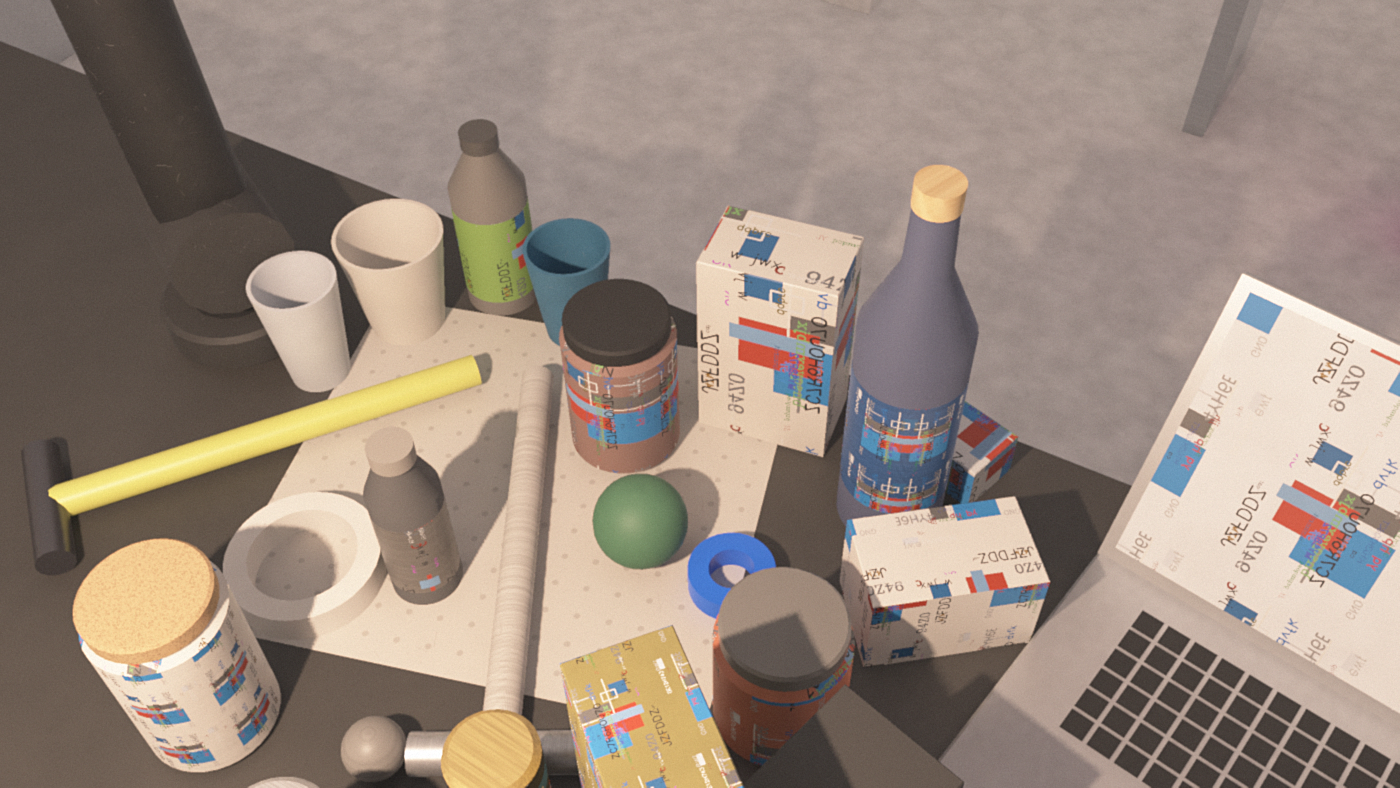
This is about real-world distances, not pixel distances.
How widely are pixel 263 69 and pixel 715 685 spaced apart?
8.077ft

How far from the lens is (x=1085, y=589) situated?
88.7 cm

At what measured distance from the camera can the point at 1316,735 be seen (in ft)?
2.67

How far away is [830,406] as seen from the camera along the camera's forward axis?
95.1 cm

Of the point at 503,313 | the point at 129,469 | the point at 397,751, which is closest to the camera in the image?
the point at 397,751

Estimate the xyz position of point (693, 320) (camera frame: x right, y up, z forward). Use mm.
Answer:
(-5, 61, 1081)

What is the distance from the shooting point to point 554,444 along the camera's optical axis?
0.99 metres

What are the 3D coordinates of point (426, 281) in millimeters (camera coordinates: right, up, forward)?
(-214, 88, 1018)

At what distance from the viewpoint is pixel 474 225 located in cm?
101.5

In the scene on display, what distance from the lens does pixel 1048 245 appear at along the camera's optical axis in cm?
245.7

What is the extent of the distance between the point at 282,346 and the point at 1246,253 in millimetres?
1988

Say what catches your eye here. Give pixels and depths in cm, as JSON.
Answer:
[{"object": "box", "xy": [941, 581], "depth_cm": 81.9}, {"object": "bottle", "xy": [910, 364], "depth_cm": 78.7}]

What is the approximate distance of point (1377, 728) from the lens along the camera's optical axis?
817 millimetres

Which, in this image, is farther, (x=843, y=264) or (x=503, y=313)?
(x=503, y=313)

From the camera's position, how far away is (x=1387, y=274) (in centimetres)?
239.4

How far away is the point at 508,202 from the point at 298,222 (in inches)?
10.60

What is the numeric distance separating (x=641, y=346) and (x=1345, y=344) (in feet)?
1.45

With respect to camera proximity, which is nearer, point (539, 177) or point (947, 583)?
point (947, 583)
